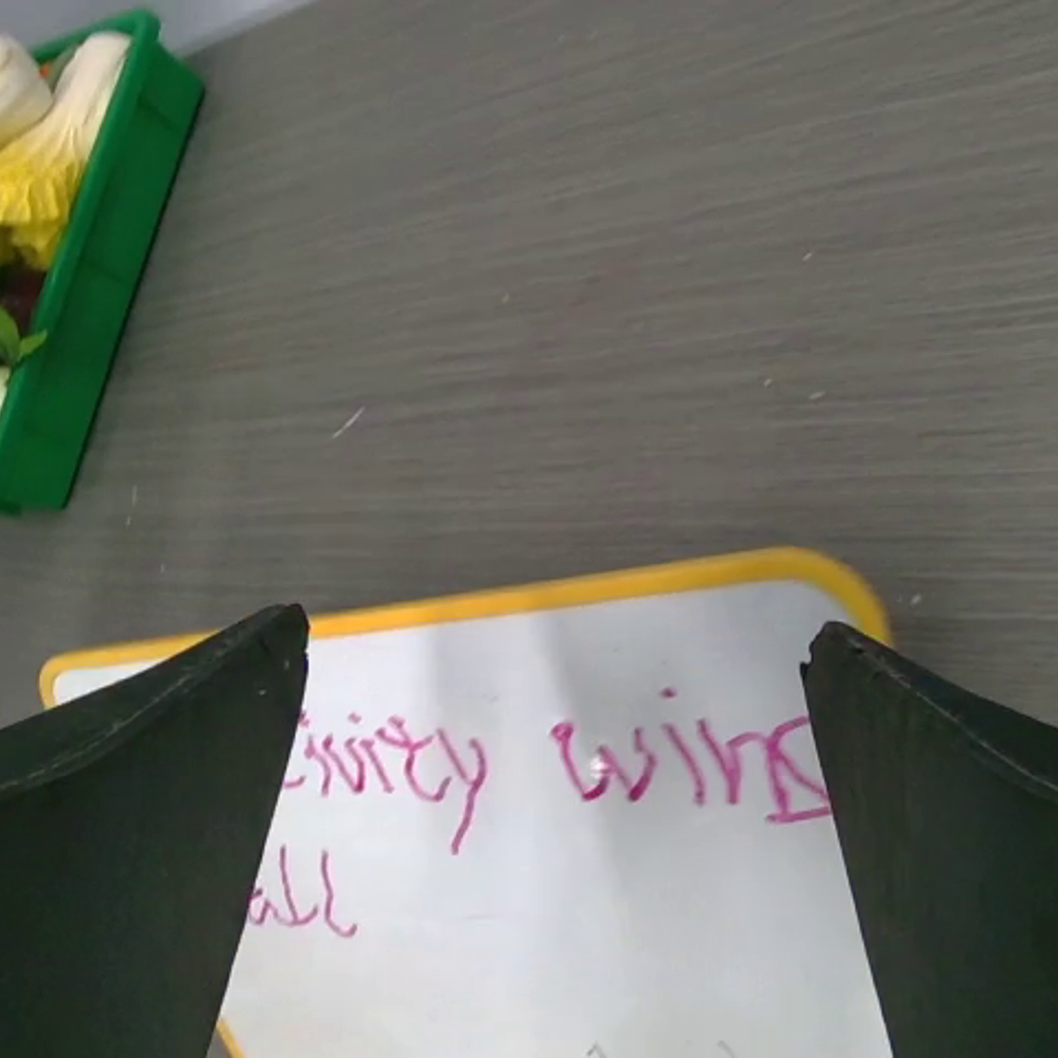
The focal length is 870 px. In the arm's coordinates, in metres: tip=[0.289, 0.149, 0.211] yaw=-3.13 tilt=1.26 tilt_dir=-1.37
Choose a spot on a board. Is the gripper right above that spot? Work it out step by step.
Board: pixel (552, 843)
Spot straight below the gripper: (693, 683)
Offset right in the image ≈ -0.056 m
Offset up in the image ≈ -0.035 m
Image right, in the arm's axes = (cos(yaw), sin(yaw)) = (cos(-3.13), sin(-3.13)) = (-1.000, -0.012)
Image up, in the arm's axes = (-sin(yaw), cos(yaw)) = (0.012, -1.000)
Move = offset right * image right + offset up * image up = -0.056 * (-1.000, -0.012) + (-0.035) * (0.012, -1.000) = (0.056, 0.036) m
Goal = tip + move = (0.289, 0.149) + (0.056, 0.036) = (0.345, 0.185) m
Distance to move = sqrt(0.056^2 + 0.036^2) = 0.067 m
Lined up (within 0.02 m)? 0.067 >= 0.02, so no
